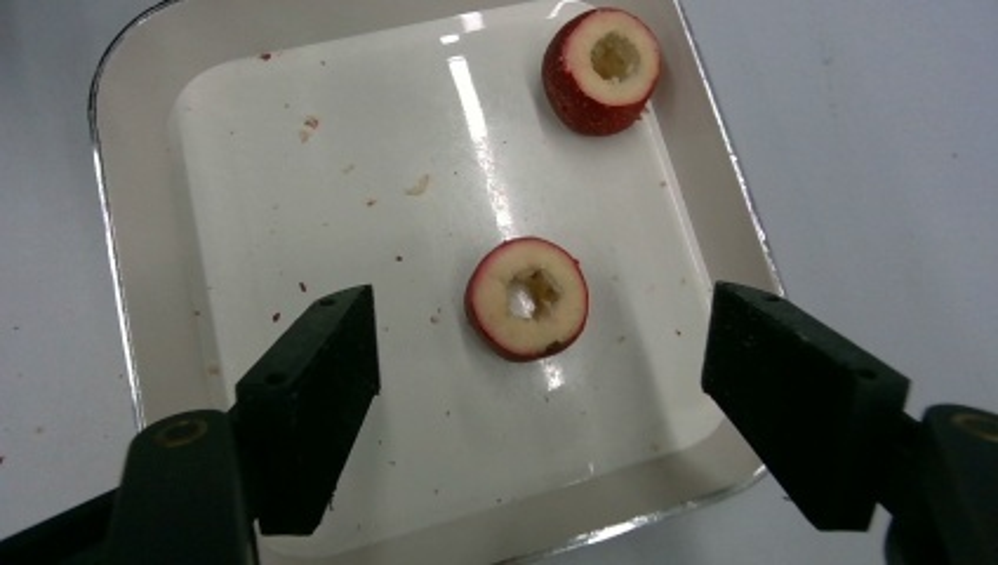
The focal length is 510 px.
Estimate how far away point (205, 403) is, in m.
0.125
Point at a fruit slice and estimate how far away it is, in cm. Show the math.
Pixel: (528, 293)
Opposite edges: (486, 257), (571, 342)
Span in pixels = sqrt((571 - 486)**2 + (342 - 257)**2) = 120 px
Physical span ~ 2.7 cm
Depth = focal length * physical span / span in pixels = 510 * 2.7 / 120 = 11.5 cm
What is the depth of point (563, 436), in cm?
12.9
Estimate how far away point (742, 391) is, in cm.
8.6
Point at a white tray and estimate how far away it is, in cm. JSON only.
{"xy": [330, 156], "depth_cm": 13.8}
